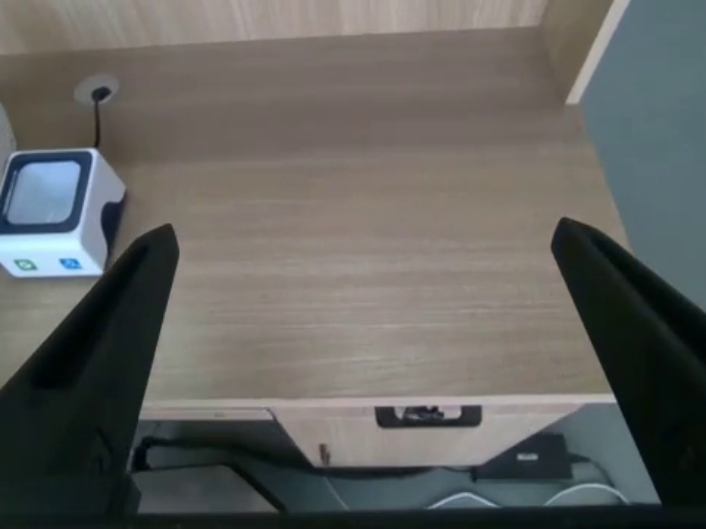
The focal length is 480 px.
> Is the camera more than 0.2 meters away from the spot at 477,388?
yes
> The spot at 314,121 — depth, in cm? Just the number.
53.4
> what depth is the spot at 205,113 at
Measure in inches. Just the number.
21.3
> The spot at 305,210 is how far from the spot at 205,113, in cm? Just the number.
18.5
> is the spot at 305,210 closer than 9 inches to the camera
no
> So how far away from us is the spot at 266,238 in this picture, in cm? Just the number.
45.5
